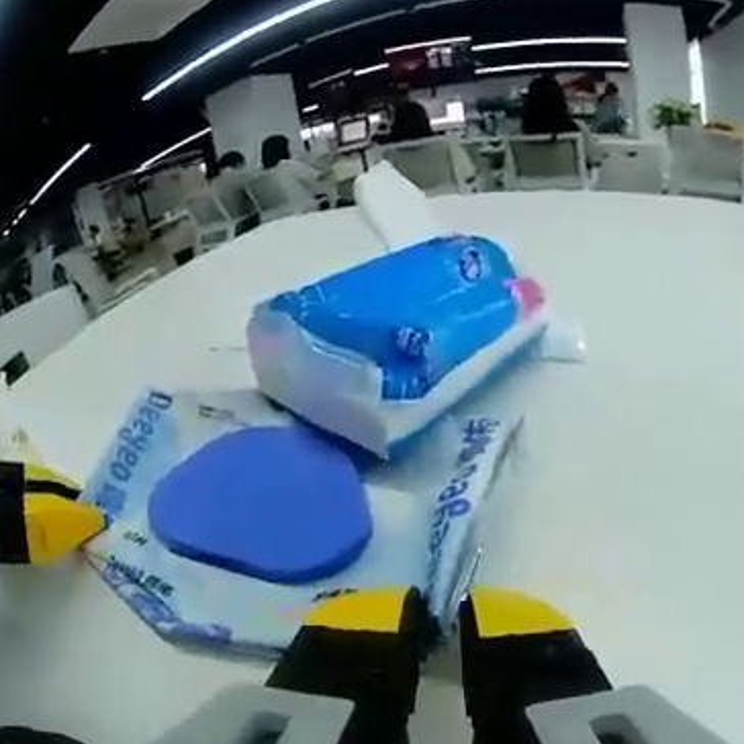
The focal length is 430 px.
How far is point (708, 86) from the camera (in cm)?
344.0
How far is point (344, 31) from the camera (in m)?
3.534
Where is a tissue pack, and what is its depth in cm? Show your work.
Pixel: (366, 352)
Edge pixels: (345, 271), (454, 404)
Size in the image = √((454 - 345)² + (404 - 271)²) = 172 px
True size ≈ 7.5 cm
Depth = focal length · true size / size in the image = 430 · 7.5 / 172 = 18.8 cm
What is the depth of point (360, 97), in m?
3.092
